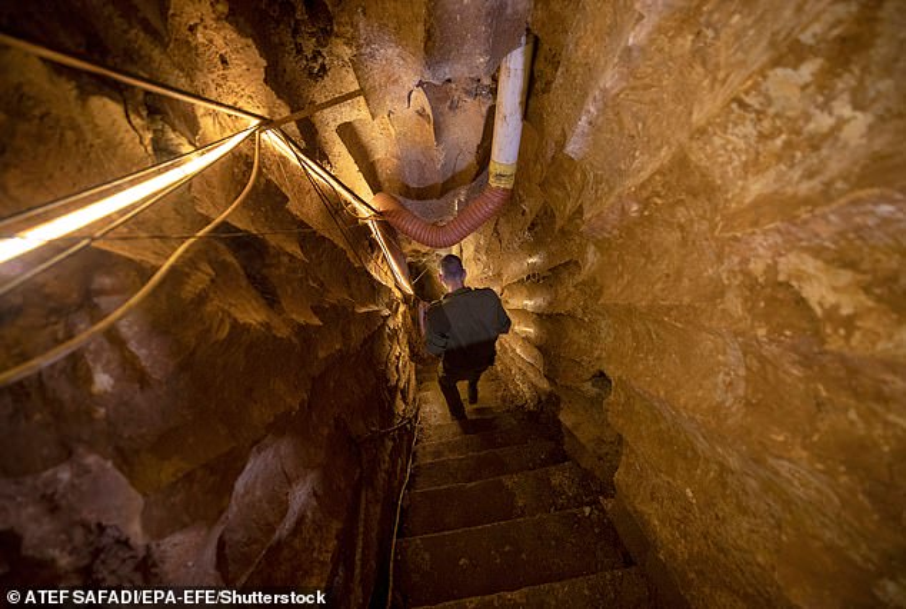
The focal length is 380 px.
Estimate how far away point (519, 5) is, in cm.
147.2
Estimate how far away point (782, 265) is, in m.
0.846
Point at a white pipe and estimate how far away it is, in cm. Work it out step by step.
Position in the image: (509, 117)
Endpoints: (500, 187), (523, 37)
Span in the image = √((523 − 500)² + (187 − 37)²) = 152 px
True span ≈ 69.9 cm
Distance from the camera = focal length × true span ÷ span in the image = 380 × 69.9 ÷ 152 = 174.8 cm
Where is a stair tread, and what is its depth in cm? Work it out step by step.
Position in the image: (508, 555)
Endpoints: (399, 575), (616, 538)
Span in the image = √((616 − 399)² + (575 − 538)²) = 220 px
True span ≈ 87.3 cm
Distance from the camera = focal length × true span ÷ span in the image = 380 × 87.3 ÷ 220 = 150.8 cm
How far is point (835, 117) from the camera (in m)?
0.741
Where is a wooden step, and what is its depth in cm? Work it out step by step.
Position in the image: (499, 499)
Endpoints: (403, 516), (598, 482)
Span in the image = √((598 − 403)² + (516 − 482)²) = 198 px
True span ≈ 91.0 cm
Distance from the camera = focal length × true span ÷ span in the image = 380 × 91.0 ÷ 198 = 174.6 cm
